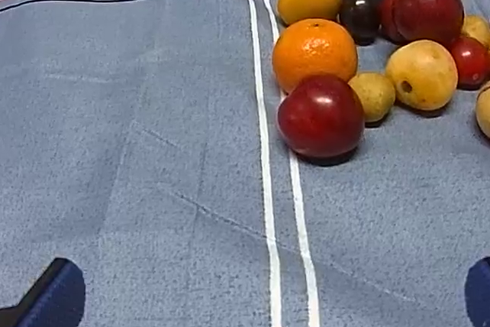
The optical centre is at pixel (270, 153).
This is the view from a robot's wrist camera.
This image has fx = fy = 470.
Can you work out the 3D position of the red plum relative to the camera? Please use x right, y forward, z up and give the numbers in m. (0.020, 0.203, 0.003)
